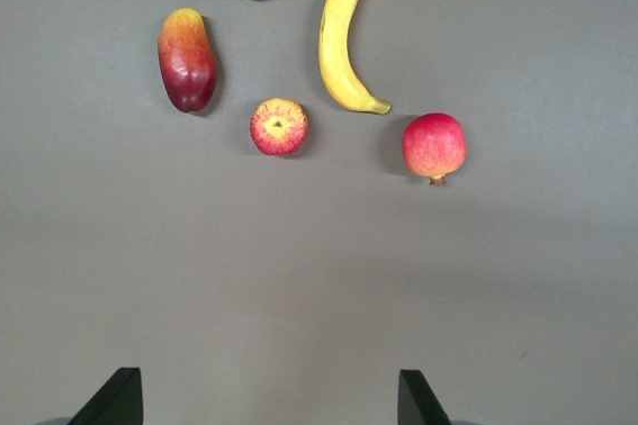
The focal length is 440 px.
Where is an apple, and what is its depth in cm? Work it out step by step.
Location: (279, 121)
Endpoints: (250, 126), (307, 126)
Size in the image = 307 − 250 = 57 px
Real size ≈ 6.8 cm
Distance from the camera = focal length × real size ÷ size in the image = 440 × 6.8 ÷ 57 = 52.5 cm
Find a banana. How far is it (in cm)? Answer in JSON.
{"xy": [342, 82], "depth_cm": 52.6}
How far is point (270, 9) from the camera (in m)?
0.548
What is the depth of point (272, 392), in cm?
66.4
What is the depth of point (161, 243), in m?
0.623
